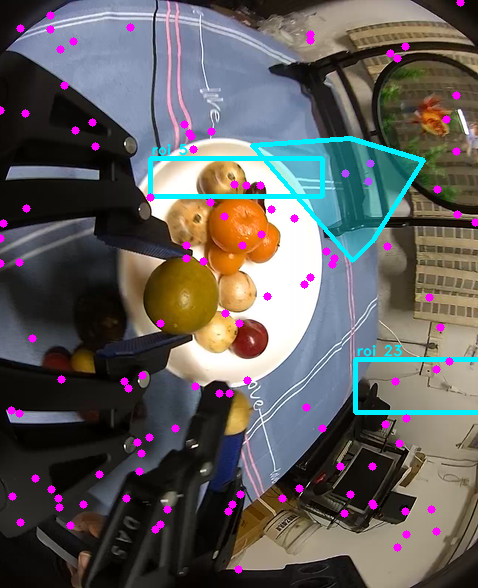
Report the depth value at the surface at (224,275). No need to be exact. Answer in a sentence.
In camera coordinates, the surface at (224,275) has a depth of 217 mm.
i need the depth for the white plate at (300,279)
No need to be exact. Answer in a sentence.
The distance between the lens and the white plate at (300,279) is 298 mm.
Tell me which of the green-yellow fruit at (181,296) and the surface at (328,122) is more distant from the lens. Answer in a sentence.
Of the green-yellow fruit at (181,296) and the surface at (328,122), the one sitting further away is the surface at (328,122).
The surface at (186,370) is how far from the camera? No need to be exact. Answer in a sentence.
The surface at (186,370) lies at roughly 186 mm from the camera.
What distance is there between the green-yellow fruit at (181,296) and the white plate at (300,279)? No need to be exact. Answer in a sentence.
The Euclidean distance from the green-yellow fruit at (181,296) to the white plate at (300,279) measures 227 mm.
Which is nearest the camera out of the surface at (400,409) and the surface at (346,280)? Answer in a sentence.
Between the surface at (346,280) and the surface at (400,409), the nearer to the camera turns out to be the surface at (346,280).
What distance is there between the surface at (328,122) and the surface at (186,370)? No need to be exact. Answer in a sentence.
The straight-line distance between the surface at (328,122) and the surface at (186,370) is 463 mm.
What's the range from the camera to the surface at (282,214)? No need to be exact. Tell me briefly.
The depth at the surface at (282,214) is 272 mm.
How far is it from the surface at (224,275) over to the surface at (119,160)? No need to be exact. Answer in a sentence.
From the surface at (224,275) to the surface at (119,160) it is 160 mm.
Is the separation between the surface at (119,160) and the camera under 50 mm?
no
